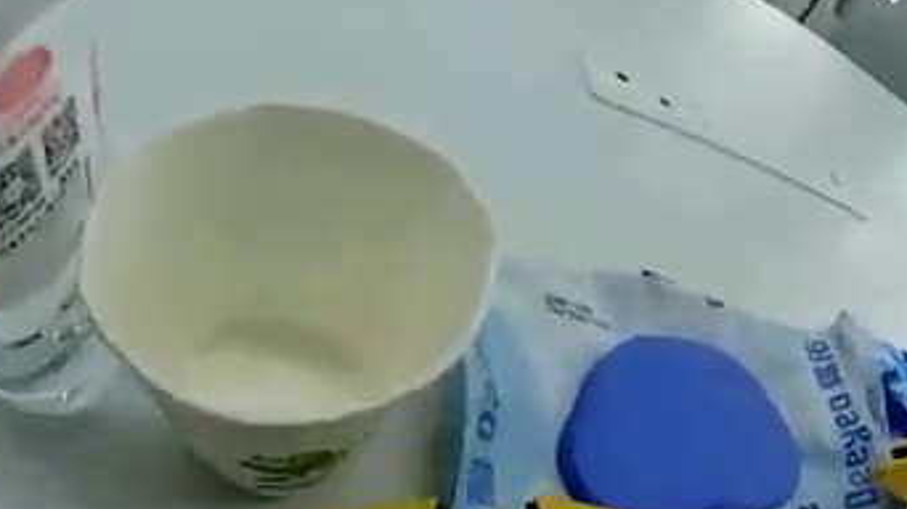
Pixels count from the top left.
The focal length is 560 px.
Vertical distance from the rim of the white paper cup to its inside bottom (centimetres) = 8.1
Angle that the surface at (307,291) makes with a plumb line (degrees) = 1
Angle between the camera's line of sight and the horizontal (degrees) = 47
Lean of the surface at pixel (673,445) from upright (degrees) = 88
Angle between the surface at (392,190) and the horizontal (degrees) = 60
